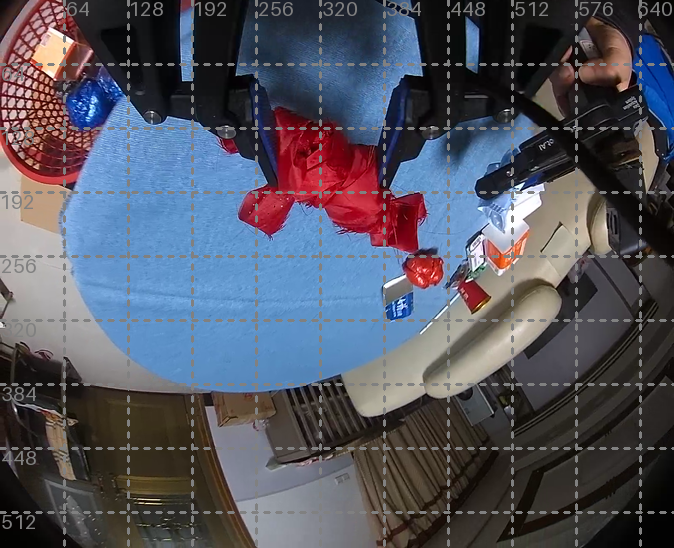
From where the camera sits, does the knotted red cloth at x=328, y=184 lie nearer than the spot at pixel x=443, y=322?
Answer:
Yes
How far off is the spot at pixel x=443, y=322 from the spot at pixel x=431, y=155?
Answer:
0.632 m
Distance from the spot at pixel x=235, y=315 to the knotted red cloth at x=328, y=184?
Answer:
0.303 m
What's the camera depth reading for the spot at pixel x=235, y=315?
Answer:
0.345 m
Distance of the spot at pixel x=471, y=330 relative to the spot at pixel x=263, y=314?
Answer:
0.627 m
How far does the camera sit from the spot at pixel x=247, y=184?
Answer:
0.219 m
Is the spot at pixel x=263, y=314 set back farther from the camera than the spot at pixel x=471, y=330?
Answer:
No
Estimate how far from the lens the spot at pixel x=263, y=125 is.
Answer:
0.076 m
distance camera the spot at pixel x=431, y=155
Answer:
0.278 m
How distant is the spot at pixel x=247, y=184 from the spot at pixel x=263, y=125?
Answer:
0.154 m
